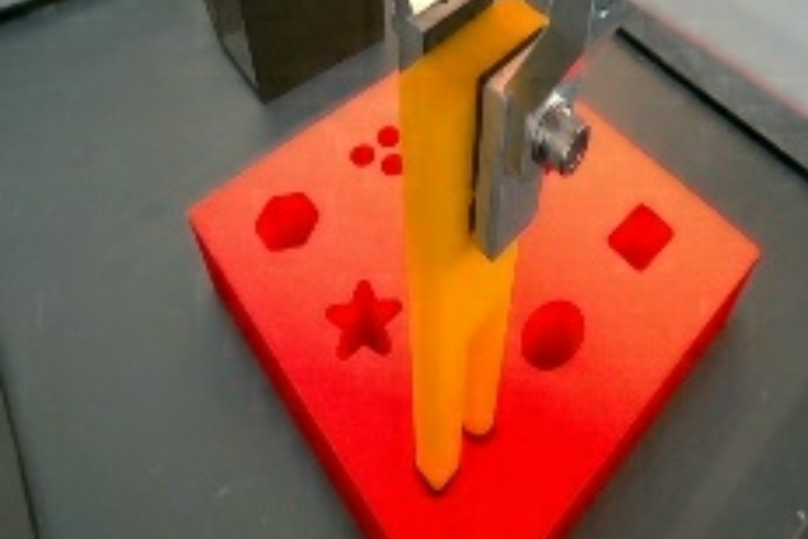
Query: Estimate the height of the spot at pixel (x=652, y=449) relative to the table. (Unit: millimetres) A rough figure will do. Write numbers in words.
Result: Zero millimetres
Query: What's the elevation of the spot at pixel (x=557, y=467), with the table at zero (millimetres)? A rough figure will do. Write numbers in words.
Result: Forty-nine millimetres
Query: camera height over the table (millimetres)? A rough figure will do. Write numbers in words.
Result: Two hundred sixty-nine millimetres
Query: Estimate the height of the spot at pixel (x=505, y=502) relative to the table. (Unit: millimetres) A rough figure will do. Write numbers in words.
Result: Forty-nine millimetres
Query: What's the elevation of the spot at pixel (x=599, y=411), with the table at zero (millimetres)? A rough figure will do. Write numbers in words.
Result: Forty-nine millimetres
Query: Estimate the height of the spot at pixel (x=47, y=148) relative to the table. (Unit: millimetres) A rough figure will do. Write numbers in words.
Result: Zero millimetres
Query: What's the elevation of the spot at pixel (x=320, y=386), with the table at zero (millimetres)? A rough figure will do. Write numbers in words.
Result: Forty-nine millimetres
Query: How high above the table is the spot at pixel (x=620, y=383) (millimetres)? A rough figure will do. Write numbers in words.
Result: Forty-nine millimetres
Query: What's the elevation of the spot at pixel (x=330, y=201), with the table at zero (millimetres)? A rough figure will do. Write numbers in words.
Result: Forty-nine millimetres
